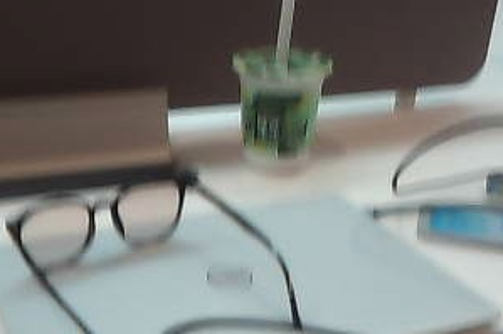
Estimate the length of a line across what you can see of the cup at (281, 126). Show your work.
True size ≈ 8.7 cm
Endpoints: (281, 66), (281, 161)
Size in pixels = 161 - 66 = 95 px
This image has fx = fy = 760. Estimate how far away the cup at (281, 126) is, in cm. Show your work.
Depth = focal length * true size / size in pixels = 760 * 8.7 / 95 = 69.6 cm
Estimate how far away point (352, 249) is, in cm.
56.3
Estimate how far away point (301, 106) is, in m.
0.685
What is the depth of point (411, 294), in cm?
51.1
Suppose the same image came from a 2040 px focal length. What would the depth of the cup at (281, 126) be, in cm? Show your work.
Depth = focal length * true size / size in pixels = 2040 * 8.7 / 95 = 186.8 cm
